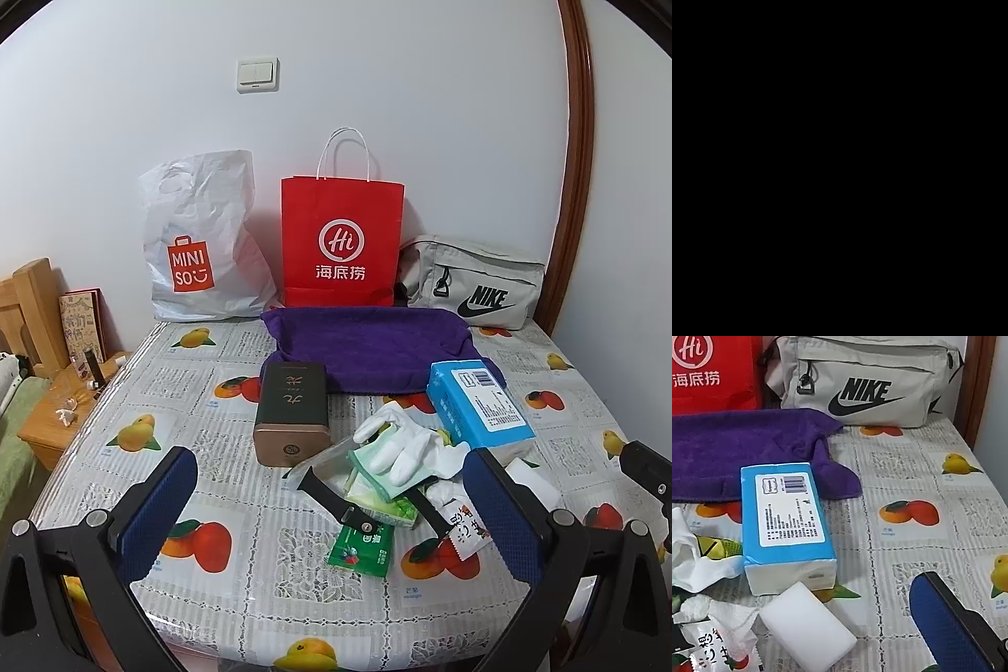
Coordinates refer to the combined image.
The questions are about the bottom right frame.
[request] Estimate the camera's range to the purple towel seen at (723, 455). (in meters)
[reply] roughly 0.516 meters
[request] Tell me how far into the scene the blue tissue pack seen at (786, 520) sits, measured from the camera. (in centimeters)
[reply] roughly 34.2 centimeters
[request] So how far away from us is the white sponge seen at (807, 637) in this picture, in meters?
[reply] roughly 0.275 meters
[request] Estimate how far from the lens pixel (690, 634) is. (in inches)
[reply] roughly 11.0 inches
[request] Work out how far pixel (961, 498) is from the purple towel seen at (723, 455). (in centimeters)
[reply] roughly 38.4 centimeters
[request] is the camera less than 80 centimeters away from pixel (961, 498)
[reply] yes
